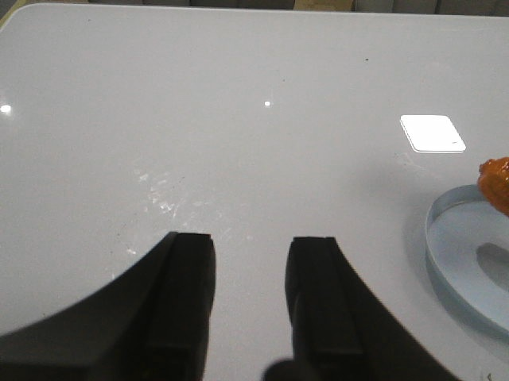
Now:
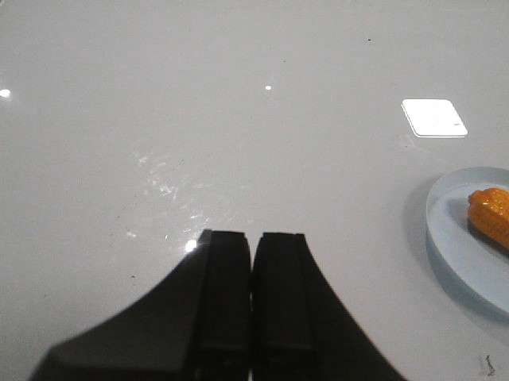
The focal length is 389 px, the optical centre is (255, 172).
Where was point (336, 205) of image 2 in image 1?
[335, 222]
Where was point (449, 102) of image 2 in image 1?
[447, 118]
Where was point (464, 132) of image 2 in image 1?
[463, 147]
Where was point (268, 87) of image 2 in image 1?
[267, 103]
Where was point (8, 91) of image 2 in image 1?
[9, 107]
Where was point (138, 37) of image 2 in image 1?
[139, 55]
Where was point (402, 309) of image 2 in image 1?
hidden
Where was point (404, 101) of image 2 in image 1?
[402, 117]
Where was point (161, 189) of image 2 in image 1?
[162, 206]
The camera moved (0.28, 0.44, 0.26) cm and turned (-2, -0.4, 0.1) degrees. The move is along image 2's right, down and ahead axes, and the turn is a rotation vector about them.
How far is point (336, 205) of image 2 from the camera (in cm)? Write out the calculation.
Same point in image 1: (335, 222)
Lens distortion: small
With the camera's turn undone = (335, 222) rotated by (2, 0.4, -0.1) degrees = (338, 208)
Shift in y = 208 - 205 = 3 px, too small to triangulate
Depth ~ 42.7 cm
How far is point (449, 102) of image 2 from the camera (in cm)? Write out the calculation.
Same point in image 1: (447, 118)
Lens distortion: small
With the camera's turn undone = (447, 118) rotated by (2, 0.4, -0.1) degrees = (451, 104)
Shift in x = 451 - 449 = 2 px, too small to triangulate
Depth ~ 55.9 cm
